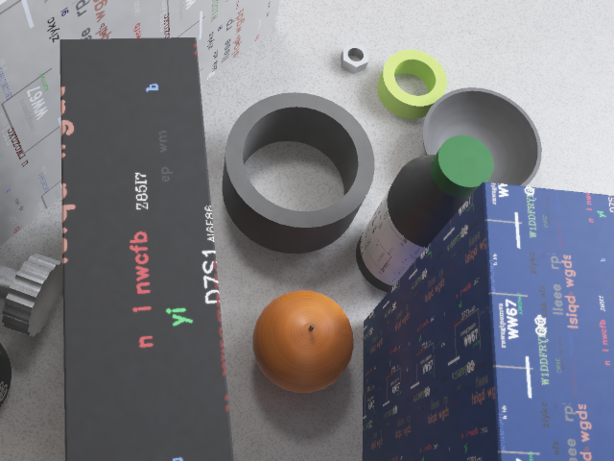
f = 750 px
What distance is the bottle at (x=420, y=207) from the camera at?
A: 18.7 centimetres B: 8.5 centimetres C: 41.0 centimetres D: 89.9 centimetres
C: 41.0 centimetres
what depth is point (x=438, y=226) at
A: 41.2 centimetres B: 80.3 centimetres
A: 41.2 centimetres
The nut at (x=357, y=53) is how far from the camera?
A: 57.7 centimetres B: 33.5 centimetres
A: 57.7 centimetres
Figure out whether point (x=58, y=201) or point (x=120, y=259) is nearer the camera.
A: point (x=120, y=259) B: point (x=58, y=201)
A: point (x=120, y=259)
